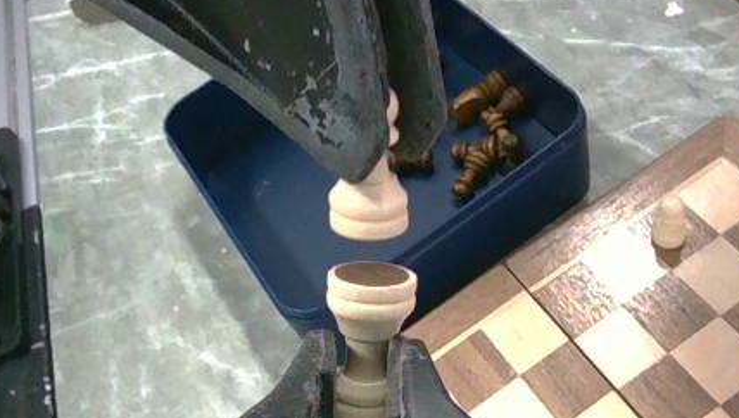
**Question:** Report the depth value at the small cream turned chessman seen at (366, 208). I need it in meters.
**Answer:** The estimated depth of the small cream turned chessman seen at (366, 208) from the camera is 0.137 m.

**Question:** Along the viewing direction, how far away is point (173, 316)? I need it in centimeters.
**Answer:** Point (173, 316) lies at roughly 44.3 cm from the camera.

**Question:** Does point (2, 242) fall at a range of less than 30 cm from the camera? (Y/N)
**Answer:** N

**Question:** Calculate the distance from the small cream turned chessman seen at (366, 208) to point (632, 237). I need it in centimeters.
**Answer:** The small cream turned chessman seen at (366, 208) and point (632, 237) are 25.7 cm apart.

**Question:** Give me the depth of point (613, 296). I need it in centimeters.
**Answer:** In this image, the depth of point (613, 296) is roughly 34.4 cm.

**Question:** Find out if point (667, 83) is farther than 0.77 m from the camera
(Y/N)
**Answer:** N

